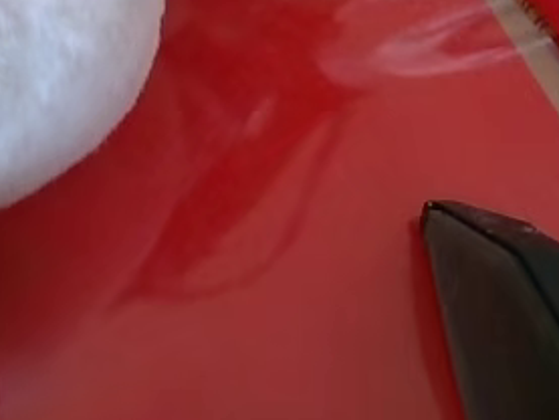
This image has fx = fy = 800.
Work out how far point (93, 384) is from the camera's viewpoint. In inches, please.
4.8 inches

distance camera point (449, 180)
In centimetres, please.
14.2 centimetres

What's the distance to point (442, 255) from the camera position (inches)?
4.7 inches

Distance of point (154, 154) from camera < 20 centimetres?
Yep

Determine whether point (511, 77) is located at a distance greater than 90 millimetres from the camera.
Yep

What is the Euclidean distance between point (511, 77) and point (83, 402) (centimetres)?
9.4 centimetres

